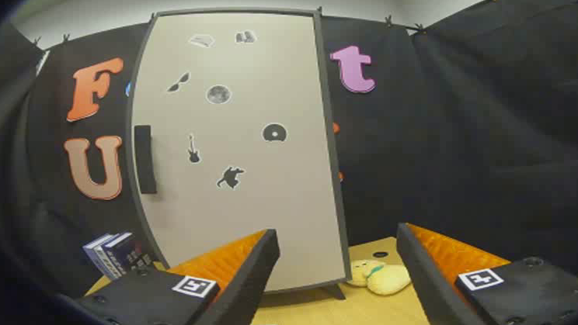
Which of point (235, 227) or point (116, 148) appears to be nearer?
point (235, 227)

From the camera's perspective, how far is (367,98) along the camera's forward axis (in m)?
1.071

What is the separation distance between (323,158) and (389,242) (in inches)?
27.28

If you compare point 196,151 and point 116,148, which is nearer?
point 196,151

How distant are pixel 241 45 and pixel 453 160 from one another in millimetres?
1077

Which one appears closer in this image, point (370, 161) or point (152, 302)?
point (152, 302)

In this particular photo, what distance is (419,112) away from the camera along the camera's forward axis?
1.122m

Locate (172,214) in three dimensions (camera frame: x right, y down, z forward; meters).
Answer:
(-0.224, 0.114, 0.439)

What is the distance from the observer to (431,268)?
0.097 meters

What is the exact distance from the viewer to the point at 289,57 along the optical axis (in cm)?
48.6

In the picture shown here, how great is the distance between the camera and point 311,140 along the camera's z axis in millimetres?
492

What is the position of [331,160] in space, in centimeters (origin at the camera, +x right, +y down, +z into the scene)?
(8.3, -0.3, 50.0)

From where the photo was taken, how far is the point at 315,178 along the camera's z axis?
1.630ft

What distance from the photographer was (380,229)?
41.32 inches

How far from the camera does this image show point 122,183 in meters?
0.788

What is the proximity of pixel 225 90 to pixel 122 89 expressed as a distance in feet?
2.132

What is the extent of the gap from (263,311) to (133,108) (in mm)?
608
